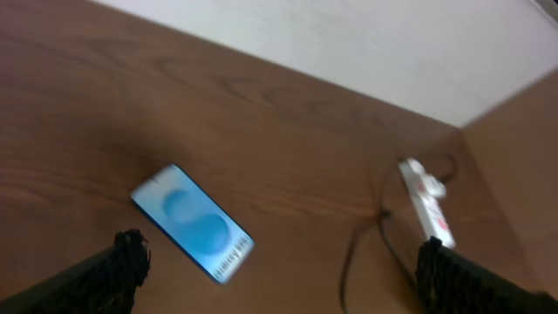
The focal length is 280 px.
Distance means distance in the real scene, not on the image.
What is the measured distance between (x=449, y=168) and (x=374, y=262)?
1.644 ft

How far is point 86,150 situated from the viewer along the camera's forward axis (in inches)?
13.69

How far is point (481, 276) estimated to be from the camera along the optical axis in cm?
6.8

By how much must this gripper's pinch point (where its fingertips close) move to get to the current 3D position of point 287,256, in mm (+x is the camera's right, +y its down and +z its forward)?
(10, 115, 326)

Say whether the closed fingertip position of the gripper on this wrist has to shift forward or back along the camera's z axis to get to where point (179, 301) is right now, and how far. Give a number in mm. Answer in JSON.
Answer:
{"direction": "forward", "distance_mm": 227}

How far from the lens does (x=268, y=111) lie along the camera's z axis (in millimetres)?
553

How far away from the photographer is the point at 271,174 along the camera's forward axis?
481 millimetres

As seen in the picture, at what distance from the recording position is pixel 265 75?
1.972ft

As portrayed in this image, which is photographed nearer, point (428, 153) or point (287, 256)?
point (287, 256)

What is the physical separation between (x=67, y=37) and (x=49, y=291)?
47.8cm

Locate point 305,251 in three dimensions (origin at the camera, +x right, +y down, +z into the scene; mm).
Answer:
(38, 147, 442)

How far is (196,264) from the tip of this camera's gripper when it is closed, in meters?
0.29

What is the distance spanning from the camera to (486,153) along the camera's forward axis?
925 mm

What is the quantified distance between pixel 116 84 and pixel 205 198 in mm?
215

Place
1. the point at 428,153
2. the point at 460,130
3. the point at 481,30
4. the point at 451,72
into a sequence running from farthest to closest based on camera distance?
the point at 460,130
the point at 428,153
the point at 451,72
the point at 481,30

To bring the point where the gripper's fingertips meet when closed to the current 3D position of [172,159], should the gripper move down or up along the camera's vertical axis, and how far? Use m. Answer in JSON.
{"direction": "up", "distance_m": 0.031}

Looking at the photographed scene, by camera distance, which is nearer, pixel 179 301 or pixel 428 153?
pixel 179 301

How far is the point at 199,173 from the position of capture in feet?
1.35

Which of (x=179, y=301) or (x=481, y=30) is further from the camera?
(x=481, y=30)

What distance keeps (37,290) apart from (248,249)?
34.7 cm

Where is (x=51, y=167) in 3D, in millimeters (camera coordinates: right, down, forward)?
(-262, 11, 321)

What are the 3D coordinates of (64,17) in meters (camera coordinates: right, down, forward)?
(-0.325, -0.209, 0.420)

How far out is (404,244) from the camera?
0.57 meters

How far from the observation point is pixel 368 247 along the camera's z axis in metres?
0.52

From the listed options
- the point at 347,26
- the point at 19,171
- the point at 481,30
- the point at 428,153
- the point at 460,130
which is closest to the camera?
the point at 19,171

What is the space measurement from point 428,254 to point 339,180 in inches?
18.84

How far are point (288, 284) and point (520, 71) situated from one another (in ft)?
2.85
